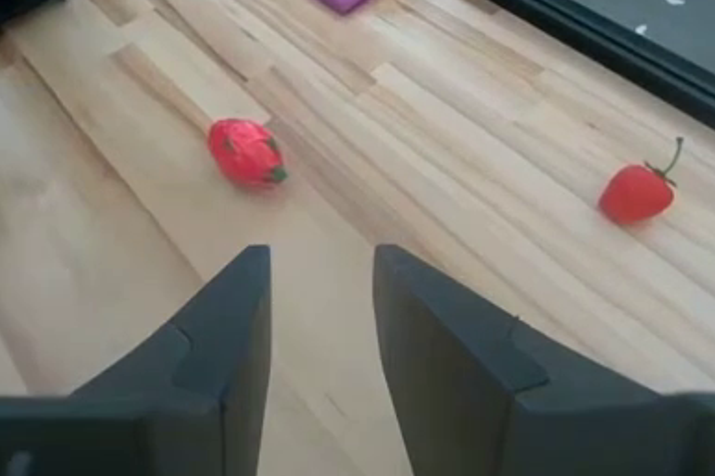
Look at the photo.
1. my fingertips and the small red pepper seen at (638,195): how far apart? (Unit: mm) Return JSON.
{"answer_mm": 400}
